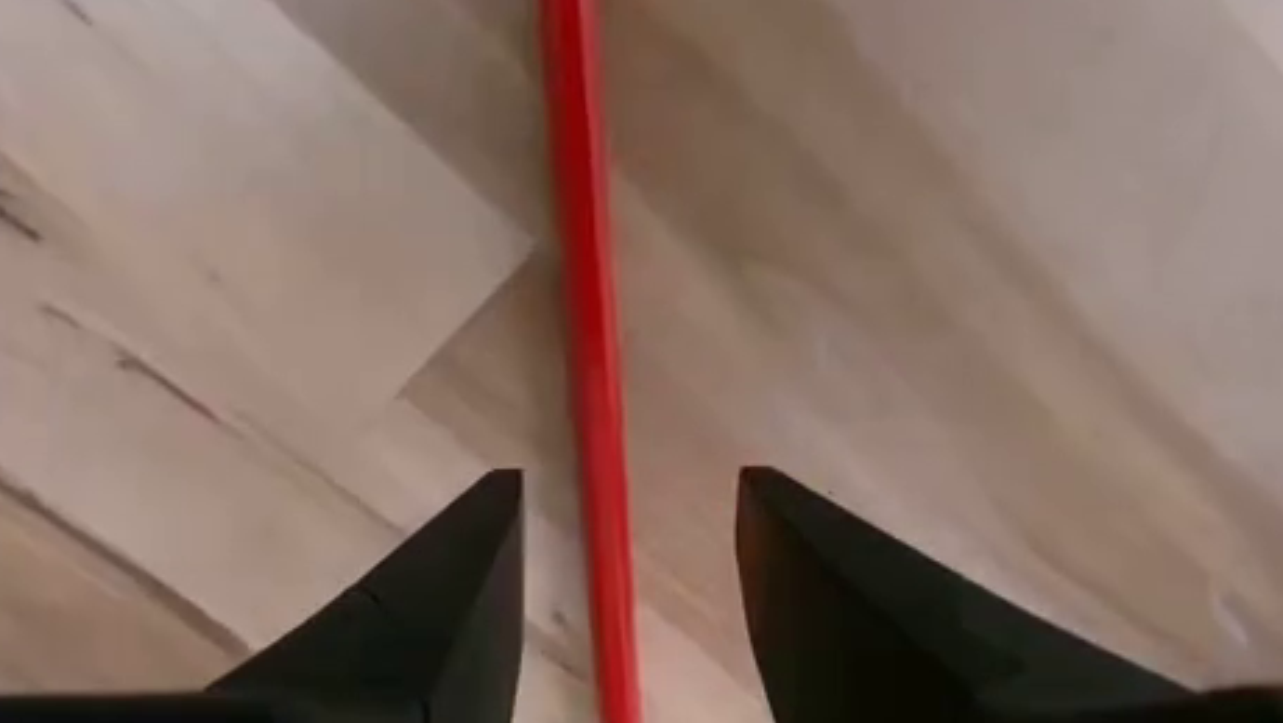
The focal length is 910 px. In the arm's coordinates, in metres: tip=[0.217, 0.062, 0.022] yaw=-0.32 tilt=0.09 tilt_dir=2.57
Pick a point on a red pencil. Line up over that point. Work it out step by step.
Red pencil: at (581, 238)
Going straight down, the gripper lands at: (644, 405)
Offset right in the image ≈ -0.010 m
Offset up in the image ≈ 0.026 m
Image right, in the arm's axes = (cos(yaw), sin(yaw)) = (cos(-0.32), sin(-0.32)) = (0.949, -0.315)
Image up, in the arm's axes = (-sin(yaw), cos(yaw)) = (0.315, 0.949)
Move = offset right × image right + offset up × image up = -0.010 × (0.949, -0.315) + 0.026 × (0.315, 0.949) = (-0.001, 0.028) m
Target = tip + move = (0.217, 0.062) + (-0.001, 0.028) = (0.216, 0.090) m
Distance to move = √((-0.001)² + 0.028²) = 0.028 m
Lined up before moving (within 0.02 m)? 0.028 ≥ 0.02, so no
